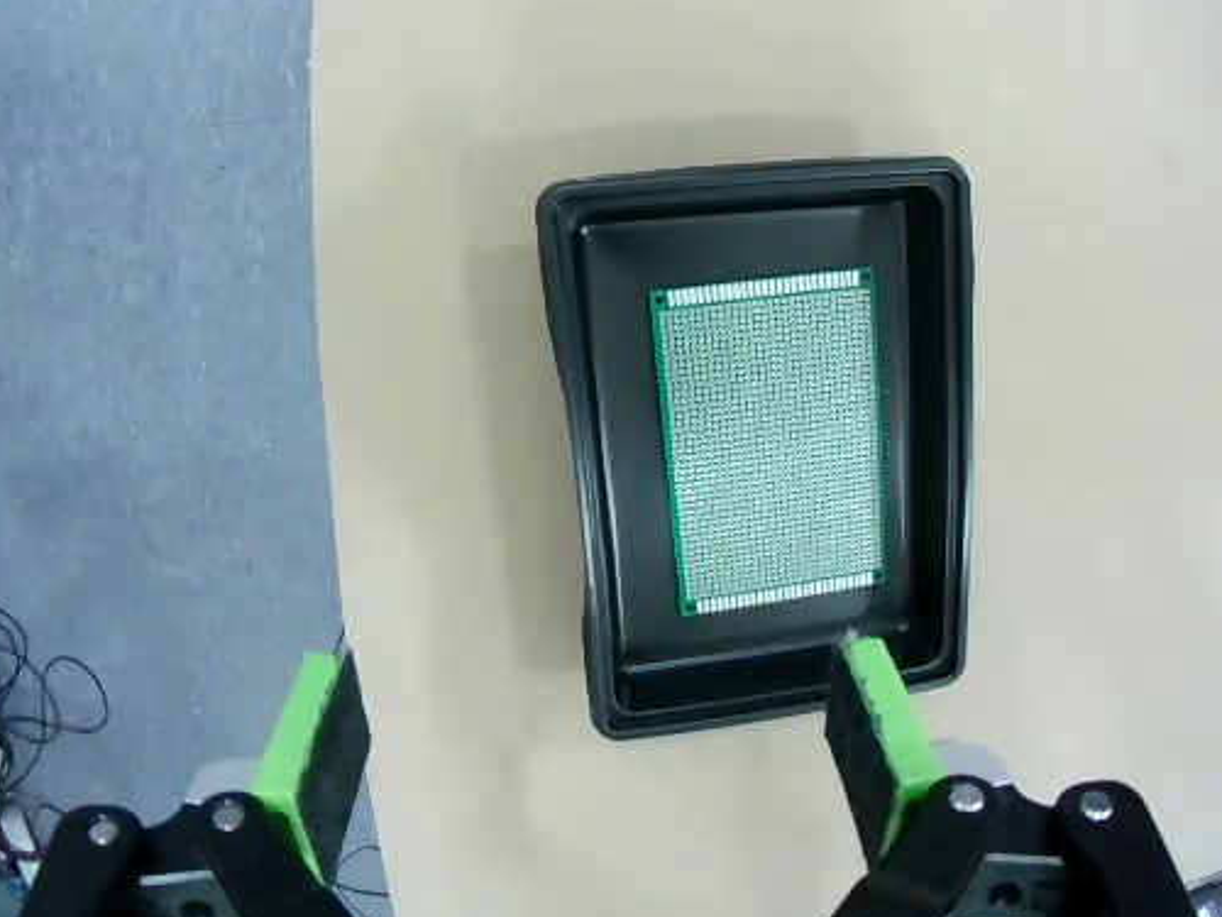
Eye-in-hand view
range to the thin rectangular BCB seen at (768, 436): 30.5 centimetres.
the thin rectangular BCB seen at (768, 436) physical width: 8.0 centimetres.
